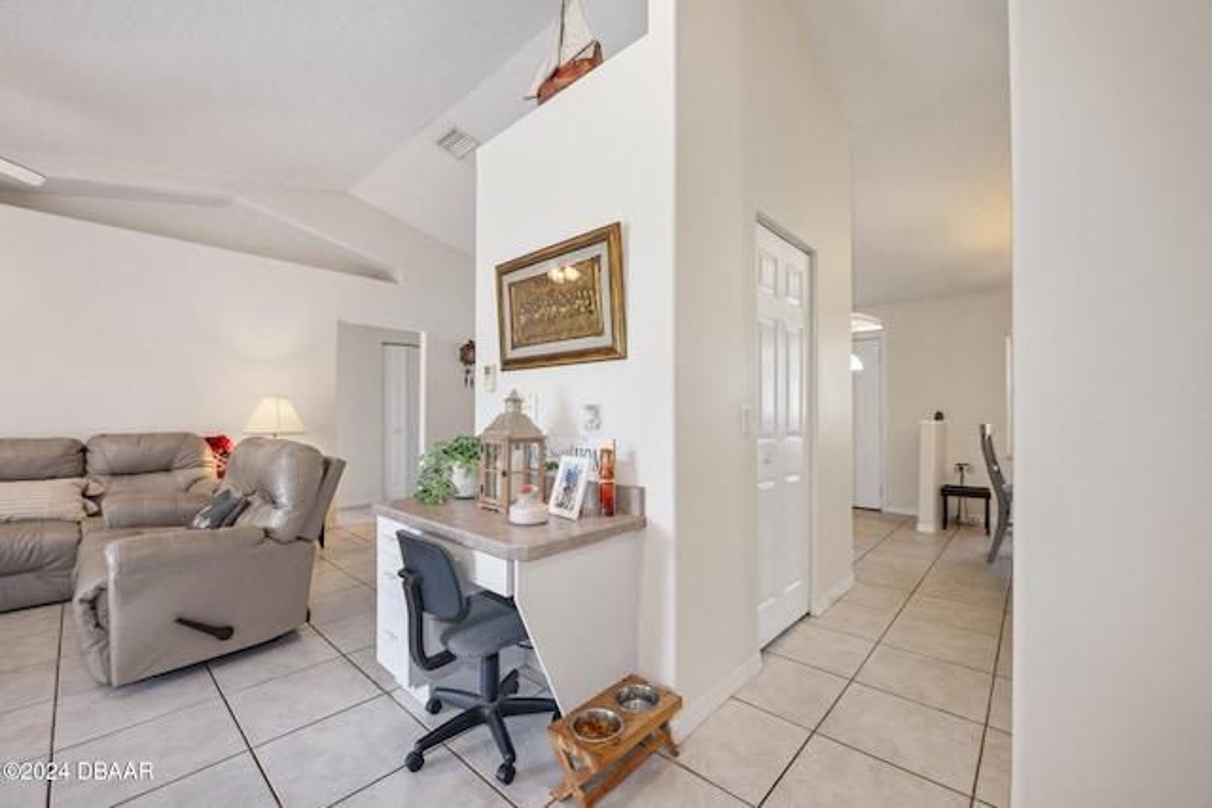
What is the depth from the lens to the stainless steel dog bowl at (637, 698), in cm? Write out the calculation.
Opposite edges: (613, 698), (661, 698)
True span across the view: about 17.1 cm
Span in pixels = 661 - 613 = 48 px
Focal length: about 470 px
Distance from the camera = focal length * true span / span in pixels = 470 * 17.1 / 48 = 167.4 cm
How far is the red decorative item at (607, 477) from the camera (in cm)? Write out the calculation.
Opposite edges: (607, 447), (606, 516)
True span across the view: about 27.6 cm
Span in pixels = sqrt((607 - 606)^2 + (516 - 447)^2) = 69 px
Distance from the camera = focal length * true span / span in pixels = 470 * 27.6 / 69 = 188.0 cm
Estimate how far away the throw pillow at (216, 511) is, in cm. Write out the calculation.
Opposite edges: (231, 489), (194, 528)
True span across the view: about 30.2 cm
Span in pixels = sqrt((231 - 194)^2 + (528 - 489)^2) = 54 px
Distance from the camera = focal length * true span / span in pixels = 470 * 30.2 / 54 = 262.9 cm
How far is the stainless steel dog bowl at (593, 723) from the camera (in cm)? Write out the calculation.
Opposite edges: (570, 725), (624, 725)
True span across the view: about 17.7 cm
Span in pixels = 624 - 570 = 54 px
Distance from the camera = focal length * true span / span in pixels = 470 * 17.7 / 54 = 154.1 cm
